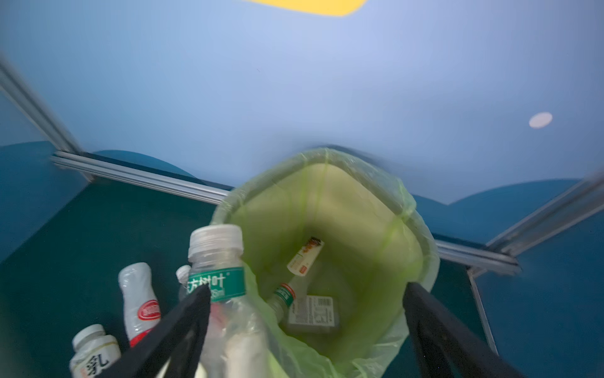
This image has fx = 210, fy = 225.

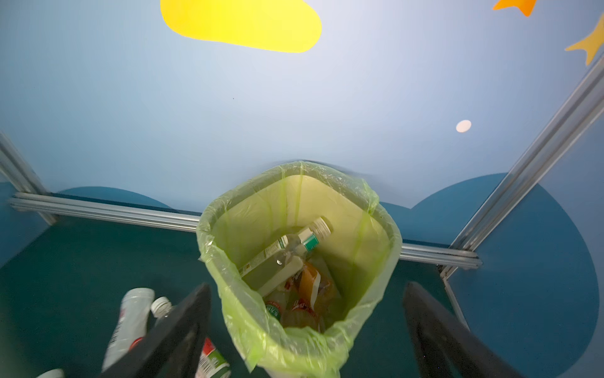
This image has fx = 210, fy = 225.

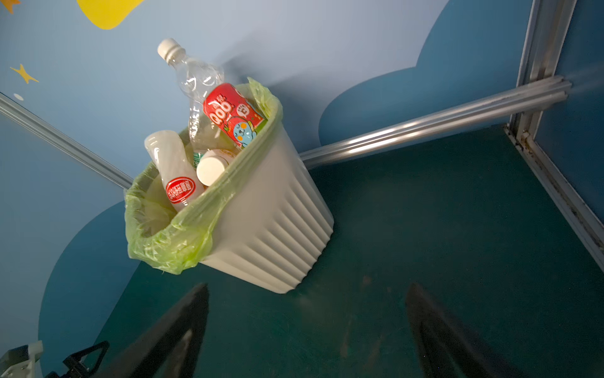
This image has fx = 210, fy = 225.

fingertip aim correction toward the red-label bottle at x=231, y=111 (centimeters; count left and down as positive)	[+10.3, -2.3]
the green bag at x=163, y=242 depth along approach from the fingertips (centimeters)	10.2
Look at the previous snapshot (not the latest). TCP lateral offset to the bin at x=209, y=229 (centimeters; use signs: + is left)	+13.2
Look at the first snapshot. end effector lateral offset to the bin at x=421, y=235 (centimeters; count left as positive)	-16.6
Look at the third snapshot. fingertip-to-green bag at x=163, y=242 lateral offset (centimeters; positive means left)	+14.0
